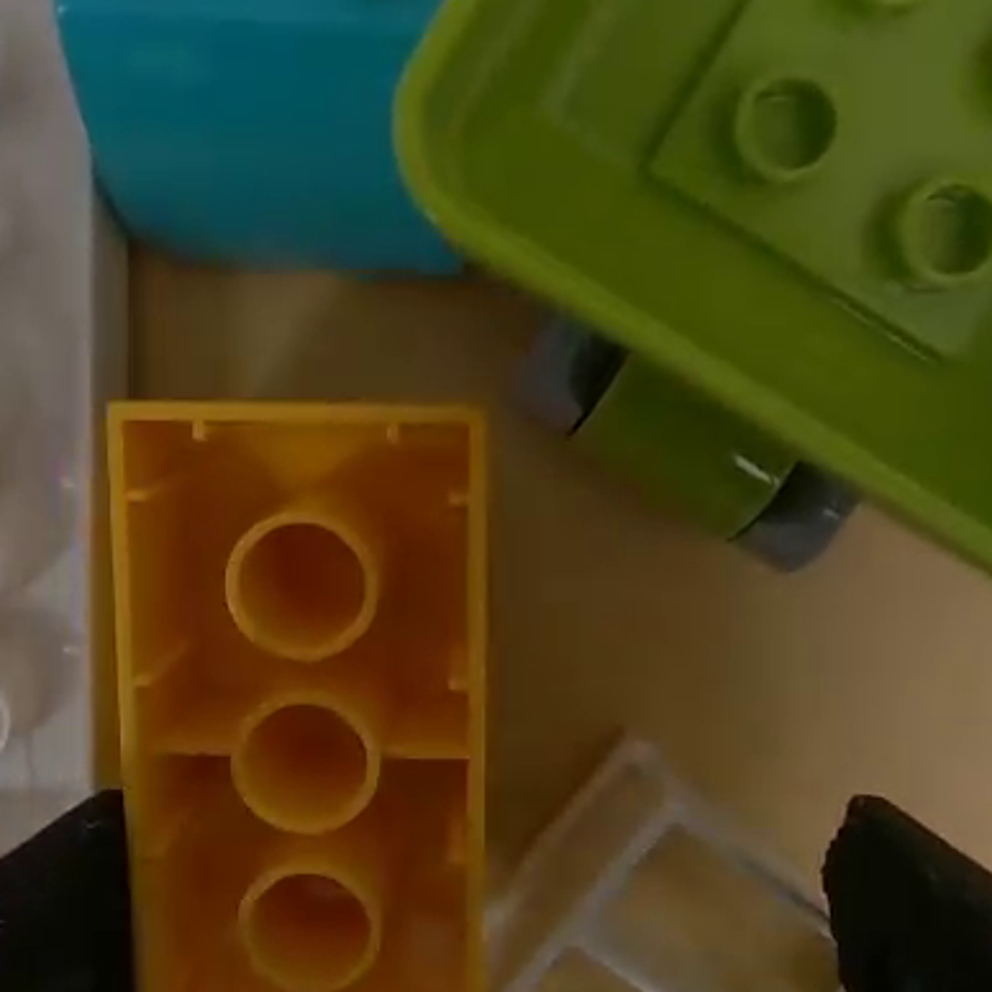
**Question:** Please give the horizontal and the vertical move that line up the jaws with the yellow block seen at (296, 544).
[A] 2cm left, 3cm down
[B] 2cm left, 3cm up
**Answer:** [B]

